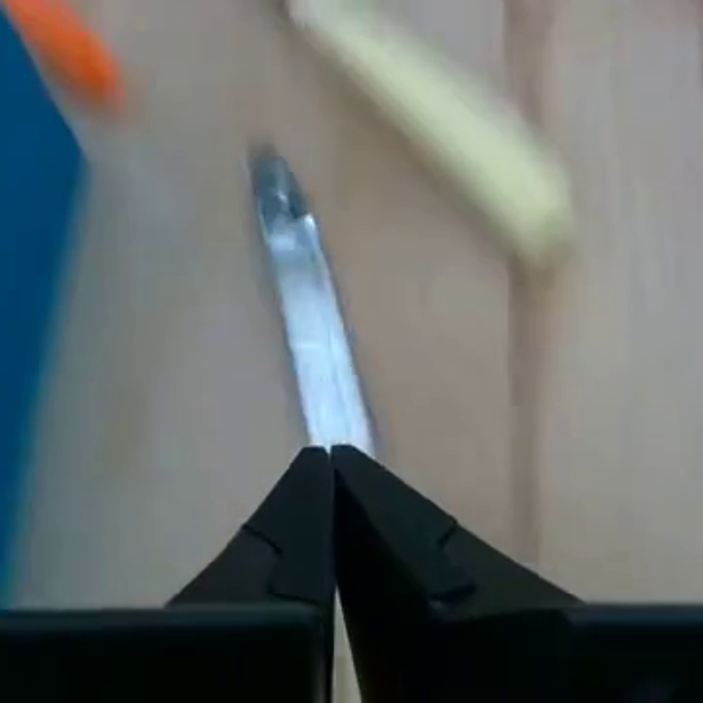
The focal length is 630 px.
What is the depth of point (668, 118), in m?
0.167
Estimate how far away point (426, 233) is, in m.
0.176
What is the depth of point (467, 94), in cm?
18.4
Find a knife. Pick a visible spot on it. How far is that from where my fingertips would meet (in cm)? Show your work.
Where the fingertips would meet: pixel (321, 468), depth ≈ 11.0 cm
Knife: pixel (307, 332), depth ≈ 17.0 cm
Forward = object depth - fingertip depth = 17.0 - 11.0 = 6.0 cm
Right of the fingertips ≈ 0.2 cm
Down from the fingertips ≈ -2.6 cm
Distance = √(forward² + right² + down²) = √(6.0² + 0.2² + (-2.6)²) = 6.5 cm
